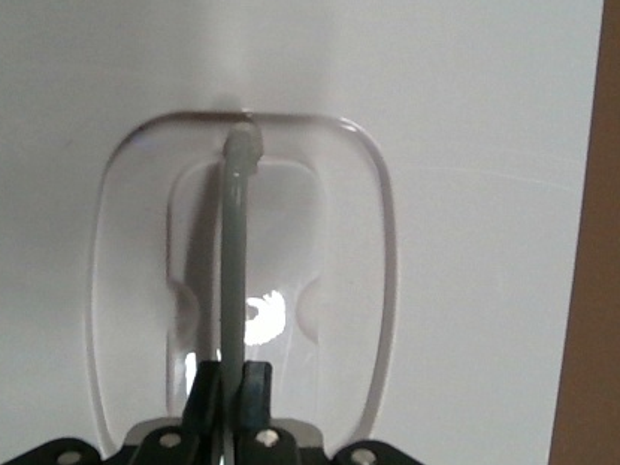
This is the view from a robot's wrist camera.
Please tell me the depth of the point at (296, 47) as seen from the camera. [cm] 16.9
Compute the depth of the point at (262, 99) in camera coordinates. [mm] 170
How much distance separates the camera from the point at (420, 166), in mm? 198
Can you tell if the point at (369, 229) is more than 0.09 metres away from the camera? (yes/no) Yes
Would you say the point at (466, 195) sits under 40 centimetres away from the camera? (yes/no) Yes
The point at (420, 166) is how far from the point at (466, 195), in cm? 2.3
